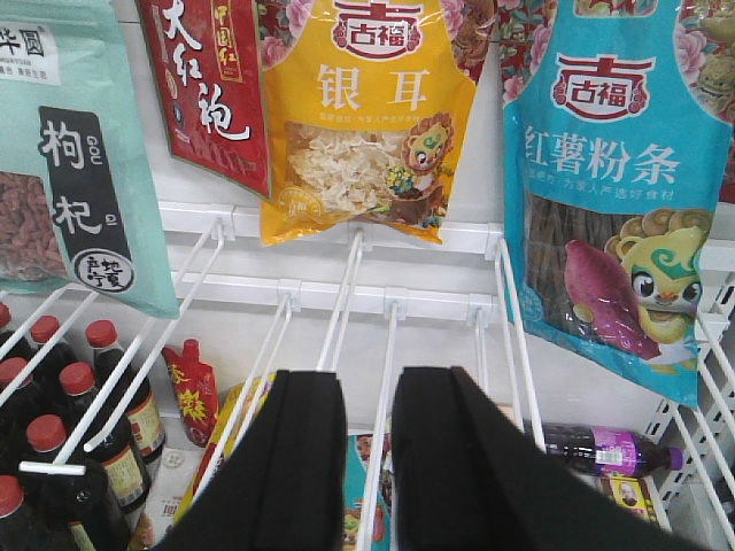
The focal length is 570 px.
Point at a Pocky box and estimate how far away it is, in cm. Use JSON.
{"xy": [618, 131], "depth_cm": 41.1}
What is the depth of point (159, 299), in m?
0.31
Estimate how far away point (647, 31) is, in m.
0.38
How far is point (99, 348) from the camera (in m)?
0.66
